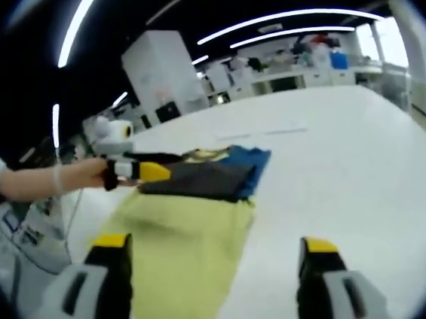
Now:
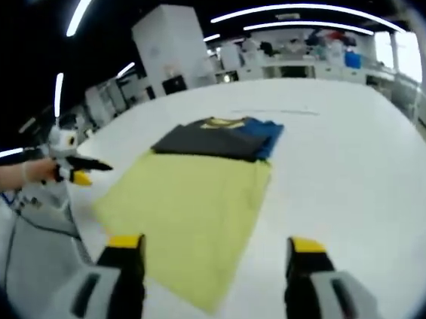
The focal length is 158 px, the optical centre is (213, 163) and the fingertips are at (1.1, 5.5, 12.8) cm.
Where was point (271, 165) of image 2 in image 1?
[254, 204]
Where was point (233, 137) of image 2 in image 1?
[216, 172]
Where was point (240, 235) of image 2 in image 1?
[217, 286]
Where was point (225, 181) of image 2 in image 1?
[205, 227]
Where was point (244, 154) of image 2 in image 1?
[226, 193]
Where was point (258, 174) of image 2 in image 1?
[240, 216]
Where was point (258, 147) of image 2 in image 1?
[241, 182]
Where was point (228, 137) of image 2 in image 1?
[212, 172]
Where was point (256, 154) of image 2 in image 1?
[238, 193]
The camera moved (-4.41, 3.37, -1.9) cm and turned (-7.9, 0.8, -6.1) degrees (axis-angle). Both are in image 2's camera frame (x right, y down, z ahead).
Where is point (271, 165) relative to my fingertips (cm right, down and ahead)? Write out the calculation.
Match in image 1: (254, 204)
Lens distortion: small
Without the rotation = (254, 204) rotated by (7.9, -0.8, 6.1) degrees = (247, 185)
Parallax in x = 247 − 271 = -24 px
Pixels from centre = 247 − 213 = 34 px
Depth = (focal length × move right − pixels from centre × move ahead) / parallax = (158 × (-4.41) − 34 × (-1.9)) / (-24) = (-696.78 − (-64.6)) / (-24) = -632.18 / (-24) = 26.3 cm
Right of the camera ≈ 10.3 cm
Down from the camera ≈ 0.4 cm
Offset = (right, down, depth) − fingertips = (10.3, 0.4, 26.3) − (1.1, 5.5, 12.8) = (9.2, -5.1, 13.5) cm
Would closing now pinch that exact spot? no
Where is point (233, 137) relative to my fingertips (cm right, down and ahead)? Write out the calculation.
Match in image 1: (216, 172)
Lens distortion: small
Without the rotation = (216, 172) rotated by (7.9, -0.8, 6.1) degrees = (214, 150)
Parallax in x = 214 − 233 = -19 px
Pixels from centre = 214 − 213 = 1 px
Depth = (focal length × move right − pixels from centre × move ahead) / parallax = (158 × (-4.41) − 1 × (-1.9)) / (-19) = (-696.78 − (-1.9)) / (-19) = -694.88 / (-19) = 36.6 cm
Right of the camera ≈ 4.8 cm
Down from the camera ≈ -6.2 cm
Offset = (right, down, depth) − fingertips = (4.8, -6.2, 36.6) − (1.1, 5.5, 12.8) = (3.7, -11.7, 23.8) cm
Would closing now pinch that exact spot? no
